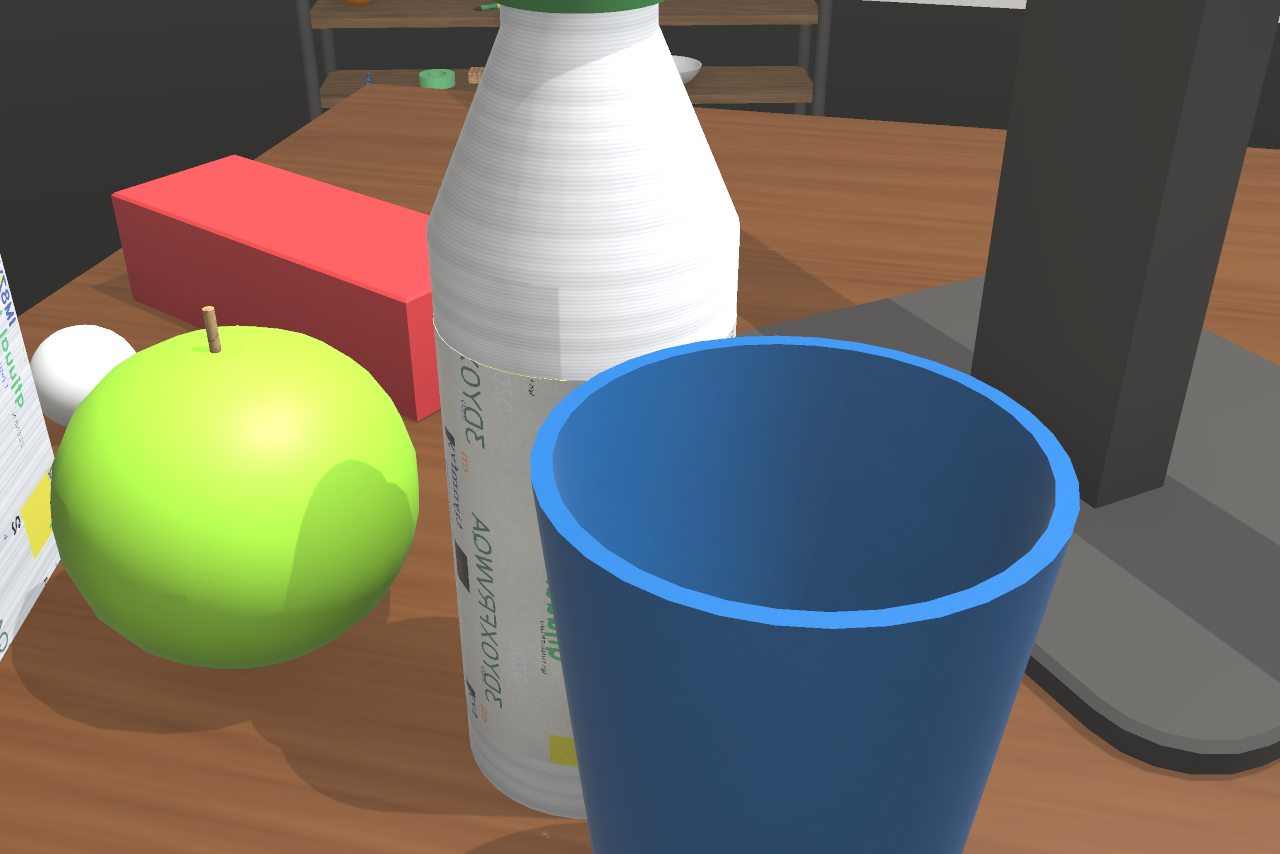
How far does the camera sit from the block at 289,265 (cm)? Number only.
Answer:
41.4
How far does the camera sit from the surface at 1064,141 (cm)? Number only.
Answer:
32.9
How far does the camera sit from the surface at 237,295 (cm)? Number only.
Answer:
44.0
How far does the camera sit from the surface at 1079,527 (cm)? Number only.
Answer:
34.2
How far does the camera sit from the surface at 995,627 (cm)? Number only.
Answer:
15.5
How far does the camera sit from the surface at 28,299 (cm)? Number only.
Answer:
244.8
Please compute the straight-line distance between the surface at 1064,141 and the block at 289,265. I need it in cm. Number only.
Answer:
23.7
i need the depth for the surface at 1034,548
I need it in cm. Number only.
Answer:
15.9
